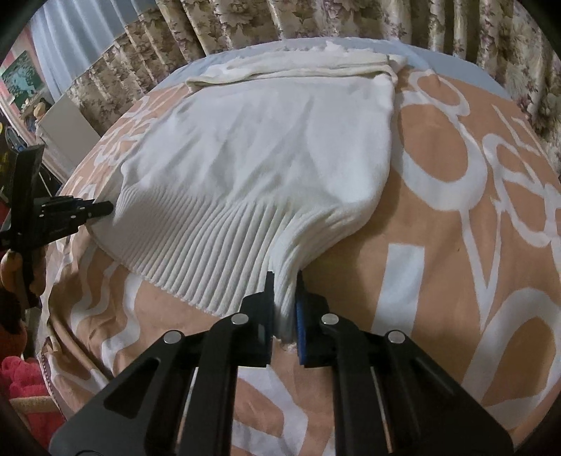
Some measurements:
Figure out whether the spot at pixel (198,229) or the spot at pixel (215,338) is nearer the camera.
The spot at pixel (215,338), I think.

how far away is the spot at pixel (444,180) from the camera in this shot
Depth: 14.3 centimeters.

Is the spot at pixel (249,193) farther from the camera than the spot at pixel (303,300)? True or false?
true

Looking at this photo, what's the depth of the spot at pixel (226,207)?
The camera is 16.7 centimeters from the spot at pixel (226,207).

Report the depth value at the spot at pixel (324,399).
Around 9.0 centimeters.

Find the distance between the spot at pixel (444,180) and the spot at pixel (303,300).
About 15.6 centimeters, straight-line.

